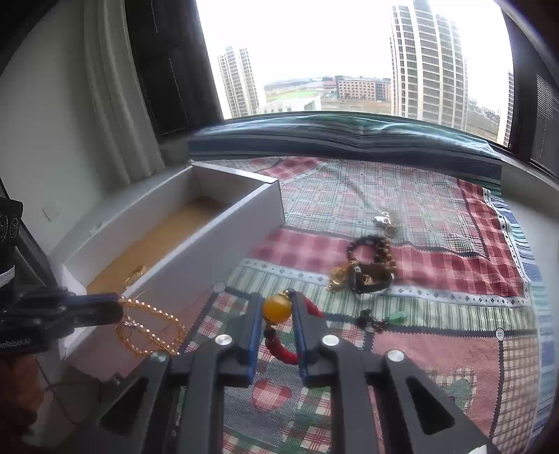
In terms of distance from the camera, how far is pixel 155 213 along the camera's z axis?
1.670 ft

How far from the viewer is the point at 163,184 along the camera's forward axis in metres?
0.494

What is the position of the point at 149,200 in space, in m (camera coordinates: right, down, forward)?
(-0.325, -0.106, 0.480)

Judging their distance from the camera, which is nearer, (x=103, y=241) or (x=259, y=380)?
(x=259, y=380)

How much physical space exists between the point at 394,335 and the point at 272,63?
0.907 m

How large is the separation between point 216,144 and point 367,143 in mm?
551

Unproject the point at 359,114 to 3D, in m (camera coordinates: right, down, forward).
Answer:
(0.284, -0.429, 0.594)

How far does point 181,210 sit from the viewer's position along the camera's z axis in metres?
0.554

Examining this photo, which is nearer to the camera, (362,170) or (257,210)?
(257,210)

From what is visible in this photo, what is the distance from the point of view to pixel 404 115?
0.561 meters

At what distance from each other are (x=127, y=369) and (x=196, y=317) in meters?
0.159

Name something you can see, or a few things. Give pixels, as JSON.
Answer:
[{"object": "amber bead strand", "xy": [153, 328]}]

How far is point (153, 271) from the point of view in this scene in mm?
258

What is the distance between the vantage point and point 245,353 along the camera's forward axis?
0.069 m

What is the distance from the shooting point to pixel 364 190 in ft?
1.581

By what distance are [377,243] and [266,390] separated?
292 millimetres

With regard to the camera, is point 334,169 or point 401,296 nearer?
point 401,296

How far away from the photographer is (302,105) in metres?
0.697
